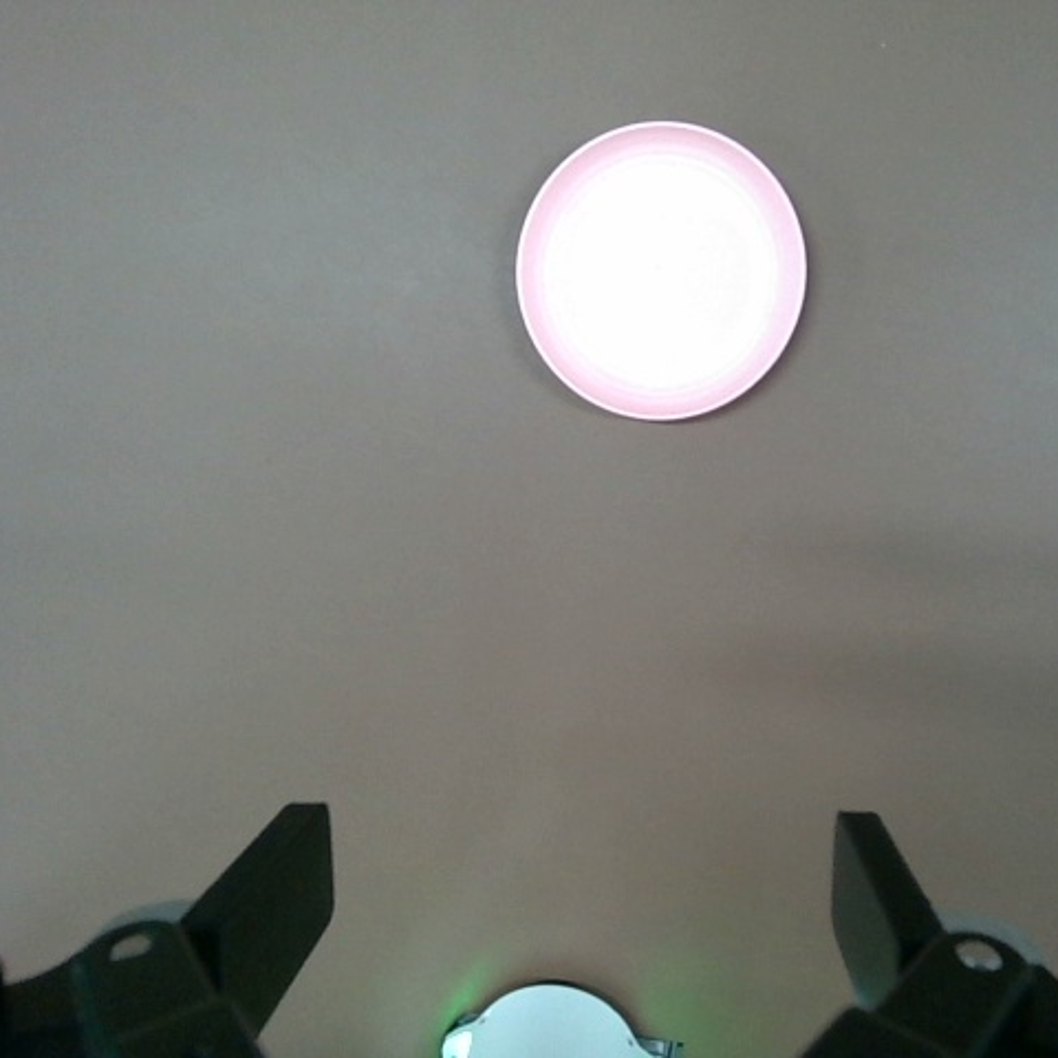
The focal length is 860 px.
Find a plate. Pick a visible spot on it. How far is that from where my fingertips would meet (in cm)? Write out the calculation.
Where the fingertips would meet: at (583, 861), depth ≈ 16.4 cm
Plate: at (662, 252), depth ≈ 59.9 cm
Forward = object depth - fingertip depth = 59.9 - 16.4 = 43.5 cm
Right of the fingertips ≈ 2.8 cm
Down from the fingertips ≈ -26.3 cm
Distance = sqrt(forward^2 + right^2 + down^2) = sqrt(43.5^2 + 2.8^2 + (-26.3)^2) = 50.9 cm
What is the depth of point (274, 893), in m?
0.127
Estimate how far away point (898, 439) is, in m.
0.621
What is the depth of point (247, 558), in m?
0.658
